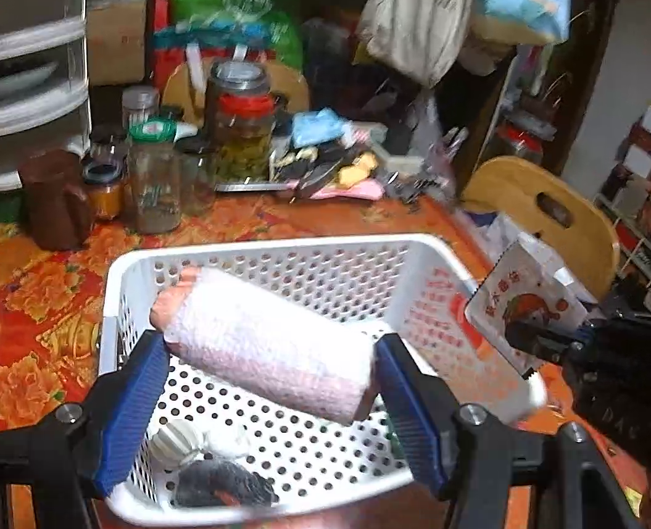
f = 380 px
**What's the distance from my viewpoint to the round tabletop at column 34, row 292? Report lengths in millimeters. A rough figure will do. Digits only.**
350

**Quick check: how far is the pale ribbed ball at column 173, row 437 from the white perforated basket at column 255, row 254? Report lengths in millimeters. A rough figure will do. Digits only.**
165

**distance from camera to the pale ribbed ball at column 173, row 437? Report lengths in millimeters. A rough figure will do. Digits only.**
251

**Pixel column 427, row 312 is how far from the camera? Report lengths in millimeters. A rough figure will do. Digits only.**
379

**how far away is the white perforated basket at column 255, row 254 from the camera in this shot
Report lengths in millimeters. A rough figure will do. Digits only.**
317

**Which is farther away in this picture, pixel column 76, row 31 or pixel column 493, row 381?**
pixel column 76, row 31

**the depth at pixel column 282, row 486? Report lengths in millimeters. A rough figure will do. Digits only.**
271

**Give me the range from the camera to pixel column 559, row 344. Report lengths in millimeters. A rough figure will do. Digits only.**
171

